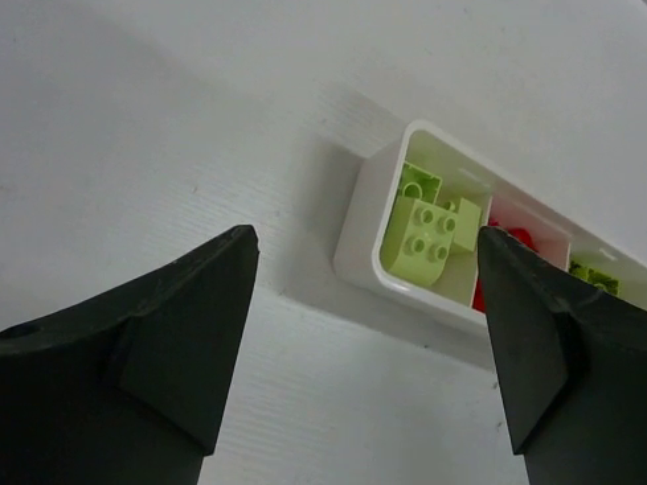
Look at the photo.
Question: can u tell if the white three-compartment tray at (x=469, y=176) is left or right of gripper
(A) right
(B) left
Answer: A

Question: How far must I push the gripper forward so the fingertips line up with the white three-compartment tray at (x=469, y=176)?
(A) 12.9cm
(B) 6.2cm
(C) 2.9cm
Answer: A

